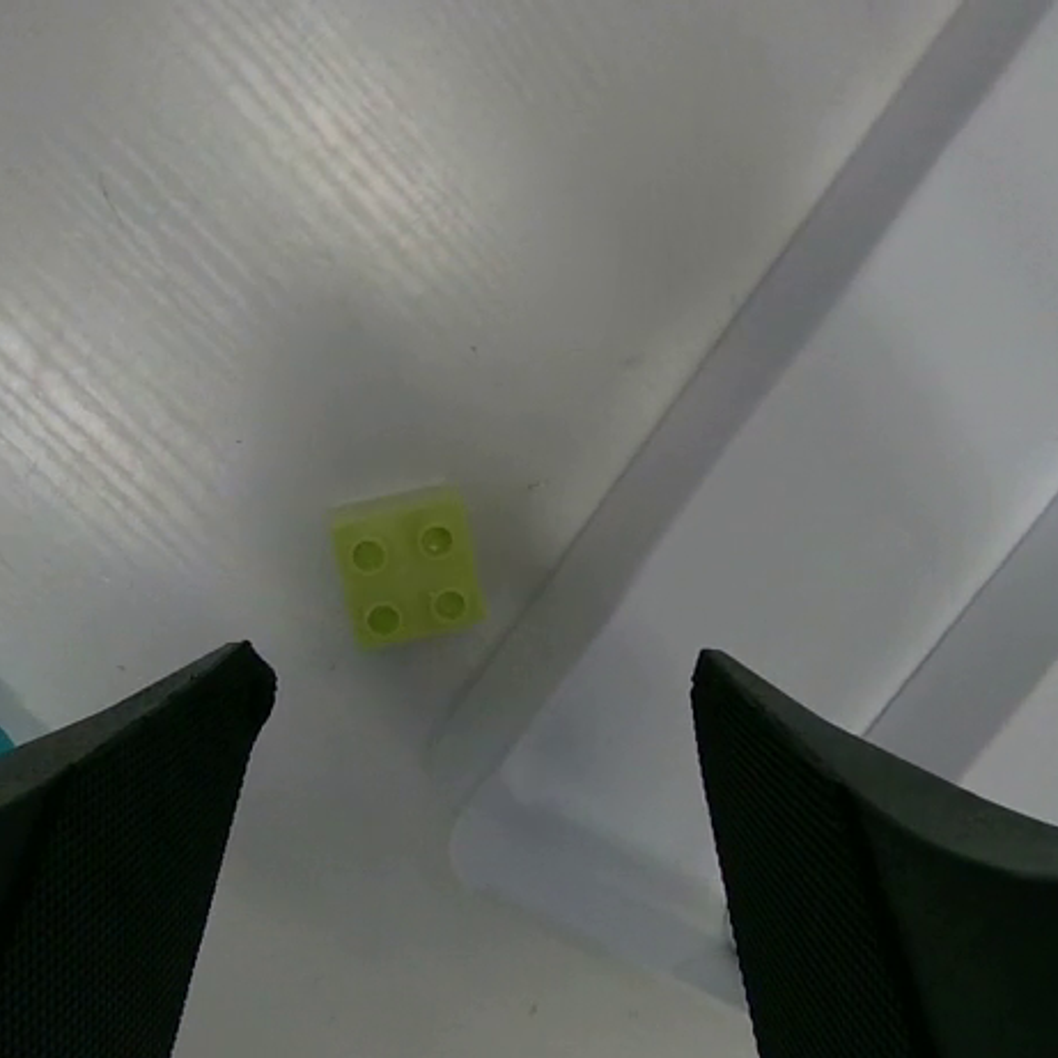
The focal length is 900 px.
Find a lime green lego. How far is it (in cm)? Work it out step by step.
Position in the image: (405, 549)
Edges: (346, 581), (471, 553)
Span in pixels = √((471 - 346)² + (581 - 553)²) = 128 px
Physical span ≈ 3.0 cm
Depth = focal length × physical span / span in pixels = 900 × 3.0 / 128 = 21.1 cm
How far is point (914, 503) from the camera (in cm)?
24.7
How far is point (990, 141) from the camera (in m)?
0.223
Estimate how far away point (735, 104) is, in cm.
21.2
